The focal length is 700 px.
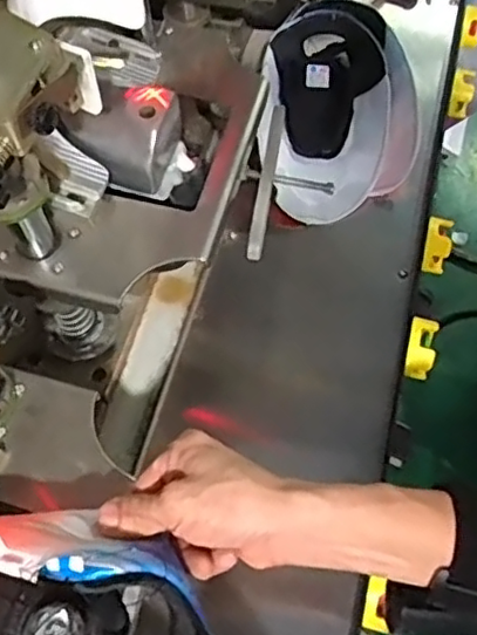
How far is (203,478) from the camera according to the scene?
0.440 meters

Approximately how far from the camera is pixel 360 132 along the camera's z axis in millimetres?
822

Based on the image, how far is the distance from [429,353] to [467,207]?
1357 mm

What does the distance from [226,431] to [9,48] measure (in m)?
0.586

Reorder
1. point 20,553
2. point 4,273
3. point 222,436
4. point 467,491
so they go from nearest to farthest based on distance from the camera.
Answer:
point 20,553, point 4,273, point 222,436, point 467,491

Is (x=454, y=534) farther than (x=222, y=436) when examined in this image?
No

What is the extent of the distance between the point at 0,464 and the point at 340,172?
49.9cm

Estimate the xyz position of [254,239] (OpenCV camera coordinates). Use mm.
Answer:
(14, -65, 580)

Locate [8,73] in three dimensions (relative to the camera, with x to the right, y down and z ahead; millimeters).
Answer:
(-146, -155, 427)

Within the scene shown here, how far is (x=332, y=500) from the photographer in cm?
43.0

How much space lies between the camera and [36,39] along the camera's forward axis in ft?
1.429

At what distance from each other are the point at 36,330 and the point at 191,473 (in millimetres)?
349

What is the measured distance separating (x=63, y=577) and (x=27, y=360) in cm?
37.3

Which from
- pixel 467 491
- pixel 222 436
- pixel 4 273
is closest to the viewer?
pixel 4 273

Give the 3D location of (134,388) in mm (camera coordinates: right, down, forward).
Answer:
(-107, 71, 723)

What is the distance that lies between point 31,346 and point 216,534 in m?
0.376

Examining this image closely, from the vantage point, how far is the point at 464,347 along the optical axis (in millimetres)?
1607

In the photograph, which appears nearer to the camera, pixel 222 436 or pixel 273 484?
pixel 273 484

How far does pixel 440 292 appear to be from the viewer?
171.7 cm

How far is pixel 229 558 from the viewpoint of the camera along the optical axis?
0.459 meters

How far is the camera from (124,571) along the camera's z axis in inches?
16.20

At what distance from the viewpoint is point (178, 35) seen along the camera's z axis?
0.682 meters

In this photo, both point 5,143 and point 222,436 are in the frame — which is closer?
point 5,143
